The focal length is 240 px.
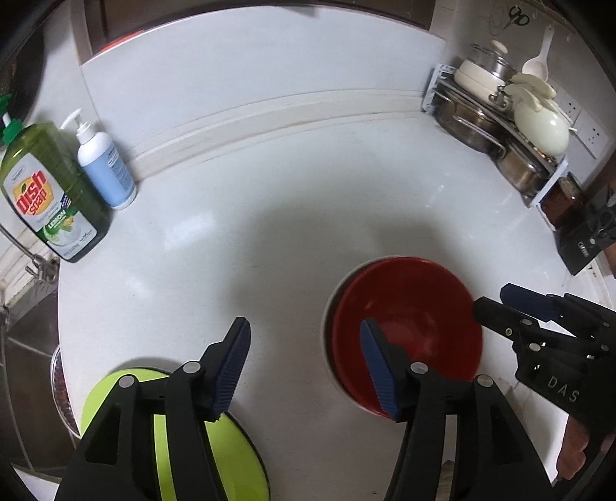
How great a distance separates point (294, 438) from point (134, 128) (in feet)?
1.47

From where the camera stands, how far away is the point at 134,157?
28.4 centimetres

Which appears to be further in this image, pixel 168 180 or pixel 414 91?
pixel 414 91

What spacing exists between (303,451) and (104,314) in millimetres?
271

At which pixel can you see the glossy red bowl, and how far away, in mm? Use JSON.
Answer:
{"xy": [408, 328], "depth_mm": 185}

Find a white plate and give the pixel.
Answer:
(328, 307)

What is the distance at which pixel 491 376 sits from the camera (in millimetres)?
191

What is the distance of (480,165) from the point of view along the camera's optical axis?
0.40 metres

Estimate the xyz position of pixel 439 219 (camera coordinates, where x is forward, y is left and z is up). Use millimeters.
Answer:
(300, -195, 61)

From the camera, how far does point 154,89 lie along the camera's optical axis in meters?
0.22

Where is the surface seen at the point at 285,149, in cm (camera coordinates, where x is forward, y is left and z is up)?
(35.6, 3.2, 18.4)

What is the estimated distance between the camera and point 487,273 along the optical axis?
25.9 cm

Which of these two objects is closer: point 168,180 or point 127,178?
point 127,178

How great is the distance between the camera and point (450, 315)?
164 mm

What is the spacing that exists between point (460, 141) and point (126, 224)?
718mm

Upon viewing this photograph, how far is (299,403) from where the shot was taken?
0.18 metres

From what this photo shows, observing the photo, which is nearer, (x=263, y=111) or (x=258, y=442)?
(x=258, y=442)

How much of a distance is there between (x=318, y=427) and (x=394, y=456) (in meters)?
0.08

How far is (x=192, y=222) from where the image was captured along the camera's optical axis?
27.7cm
